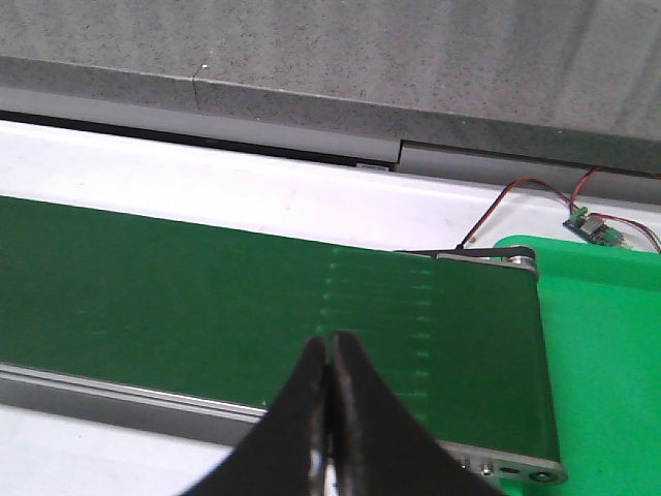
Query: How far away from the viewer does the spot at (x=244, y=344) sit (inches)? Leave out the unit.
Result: 13.8
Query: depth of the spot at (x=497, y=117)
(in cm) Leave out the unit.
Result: 50.4
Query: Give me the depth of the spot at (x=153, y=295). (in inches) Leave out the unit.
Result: 14.7
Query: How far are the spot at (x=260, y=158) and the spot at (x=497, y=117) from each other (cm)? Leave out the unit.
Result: 26.0
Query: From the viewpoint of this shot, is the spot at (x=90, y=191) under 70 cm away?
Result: Yes
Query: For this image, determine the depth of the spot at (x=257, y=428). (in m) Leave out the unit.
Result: 0.076
